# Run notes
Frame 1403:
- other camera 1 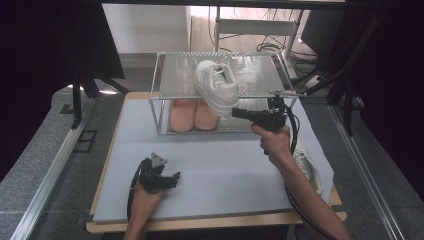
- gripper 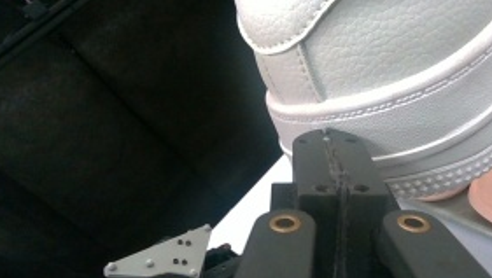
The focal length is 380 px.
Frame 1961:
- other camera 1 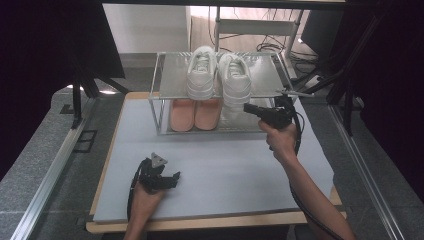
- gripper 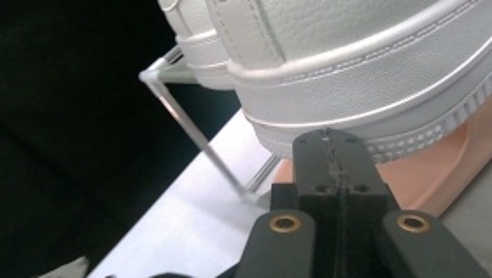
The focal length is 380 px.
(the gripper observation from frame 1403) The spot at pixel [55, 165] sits 1.16 meters from the camera.
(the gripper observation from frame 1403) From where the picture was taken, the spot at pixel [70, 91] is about 1.14 meters away.
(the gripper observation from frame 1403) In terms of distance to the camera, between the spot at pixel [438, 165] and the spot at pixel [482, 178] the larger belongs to the spot at pixel [482, 178].
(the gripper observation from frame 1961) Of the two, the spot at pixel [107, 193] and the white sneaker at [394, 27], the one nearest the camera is the white sneaker at [394, 27].
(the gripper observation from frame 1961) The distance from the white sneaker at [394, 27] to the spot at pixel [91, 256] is 1.41 meters.
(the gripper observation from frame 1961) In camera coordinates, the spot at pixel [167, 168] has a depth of 1.44 meters.
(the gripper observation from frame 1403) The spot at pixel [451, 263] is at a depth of 0.06 meters.
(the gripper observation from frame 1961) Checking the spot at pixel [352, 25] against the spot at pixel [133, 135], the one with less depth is the spot at pixel [352, 25].
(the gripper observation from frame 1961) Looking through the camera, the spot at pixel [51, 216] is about 1.23 meters away.
